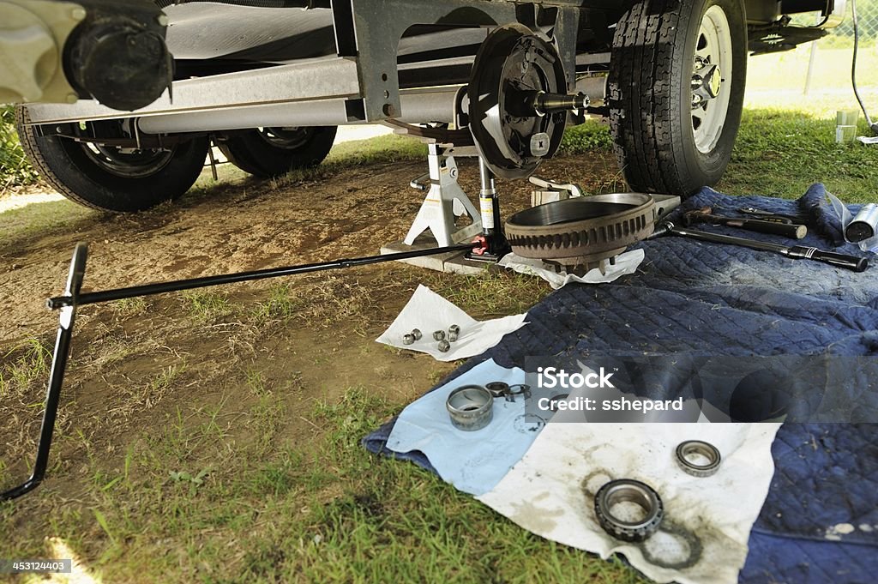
Q1. Depth-wise, the hand tool located at (766,246) or the spot at pixel (683,372): which comes first?
A1. spot at pixel (683,372)

Q2. In three-dimensional space, how far apart are the spot at pixel (243,444) and the hand tool located at (766,246) in metres? Just the number.
A2. 1.047

Q3. what is distance between the spot at pixel (375,108) and the spot at pixel (715,477)
Use metres. Just the number.
A3. 0.698

